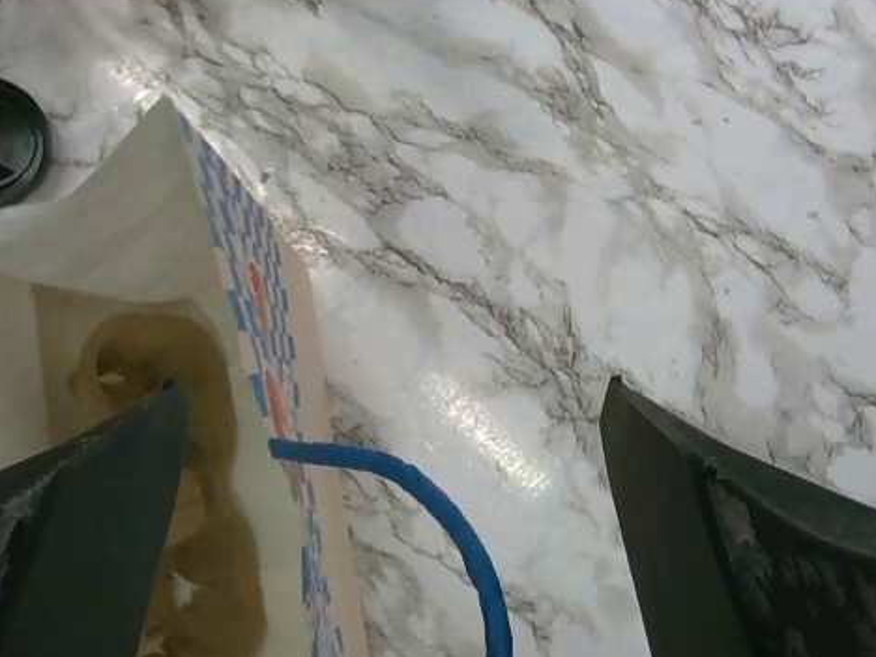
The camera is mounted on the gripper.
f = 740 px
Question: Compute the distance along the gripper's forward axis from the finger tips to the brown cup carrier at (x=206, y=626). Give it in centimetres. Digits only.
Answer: 5.3

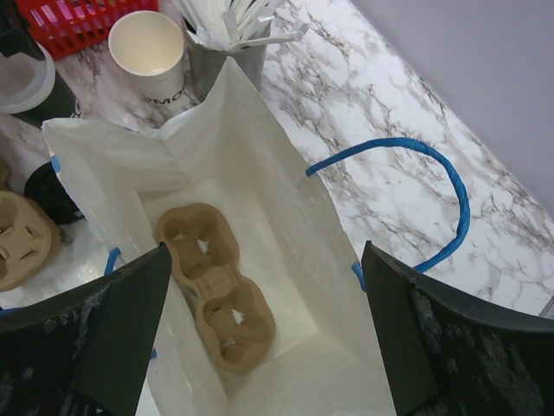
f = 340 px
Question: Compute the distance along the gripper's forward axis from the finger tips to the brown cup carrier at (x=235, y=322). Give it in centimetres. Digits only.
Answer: 10.1

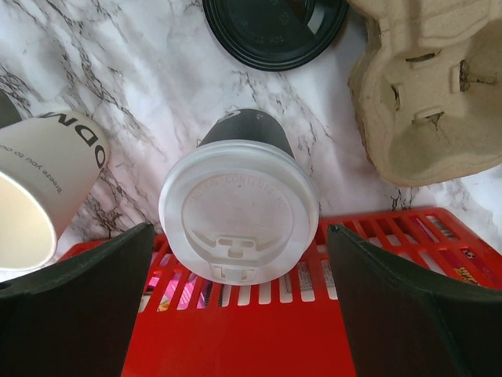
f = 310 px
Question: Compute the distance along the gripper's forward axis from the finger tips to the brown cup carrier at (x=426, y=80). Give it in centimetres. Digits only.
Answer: 11.3

